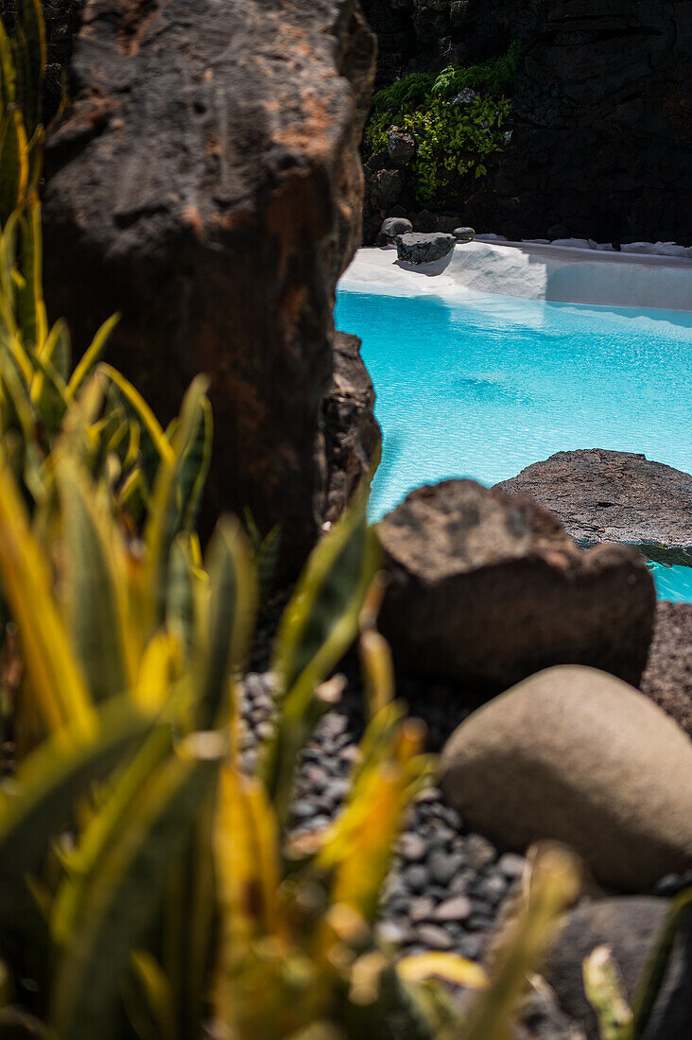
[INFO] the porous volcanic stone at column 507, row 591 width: 0.48m
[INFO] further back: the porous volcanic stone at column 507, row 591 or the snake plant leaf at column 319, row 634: the porous volcanic stone
